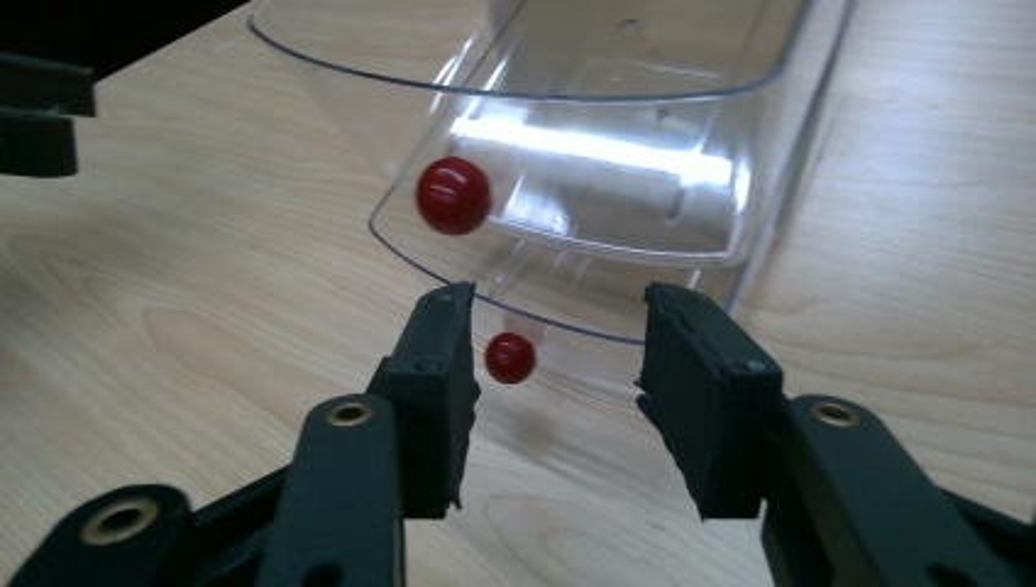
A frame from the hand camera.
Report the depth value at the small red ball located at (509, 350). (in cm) 17.0 cm
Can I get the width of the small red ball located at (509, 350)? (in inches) 0.6 in
